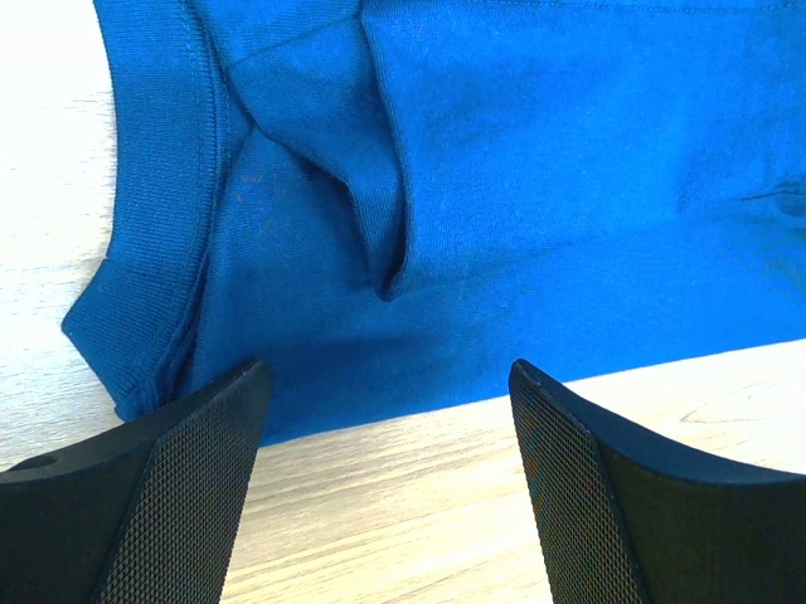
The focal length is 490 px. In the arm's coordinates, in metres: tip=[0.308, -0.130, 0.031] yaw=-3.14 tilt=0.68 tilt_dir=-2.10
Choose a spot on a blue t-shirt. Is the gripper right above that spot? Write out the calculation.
Blue t-shirt: pixel (384, 198)
Where the gripper would land: (370, 353)
Offset right in the image: about -0.003 m
Offset up in the image: about 0.051 m
Image right, in the arm's axes = (cos(yaw), sin(yaw)) = (cos(-3.14), sin(-3.14)) = (-1.000, -0.002)
Image up, in the arm's axes = (-sin(yaw), cos(yaw)) = (0.002, -1.000)
Move = offset right * image right + offset up * image up = -0.003 * (-1.000, -0.002) + 0.051 * (0.002, -1.000) = (0.003, -0.051) m
Target = tip + move = (0.308, -0.130) + (0.003, -0.051) = (0.311, -0.181) m
Distance to move = sqrt(0.003^2 + (-0.051)^2) = 0.051 m
Lined up (within 0.02 m)? 0.051 >= 0.02, so no
